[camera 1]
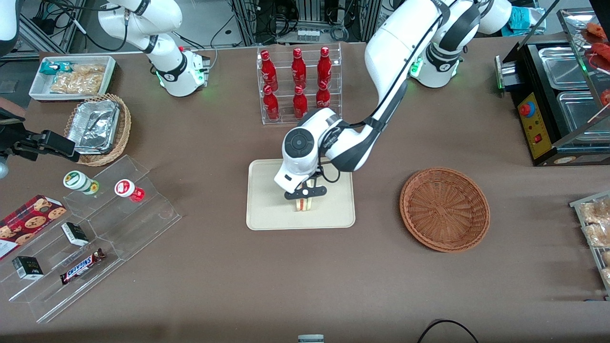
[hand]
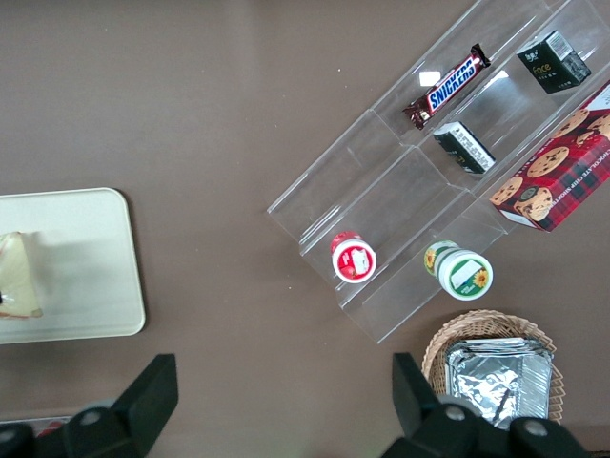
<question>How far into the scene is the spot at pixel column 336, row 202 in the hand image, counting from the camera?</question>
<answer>About 0.616 metres</answer>
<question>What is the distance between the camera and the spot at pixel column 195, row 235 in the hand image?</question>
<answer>About 0.630 metres</answer>
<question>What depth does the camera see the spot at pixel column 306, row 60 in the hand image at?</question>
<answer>About 0.576 metres</answer>
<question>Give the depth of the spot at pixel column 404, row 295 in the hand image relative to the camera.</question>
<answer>About 0.594 metres</answer>
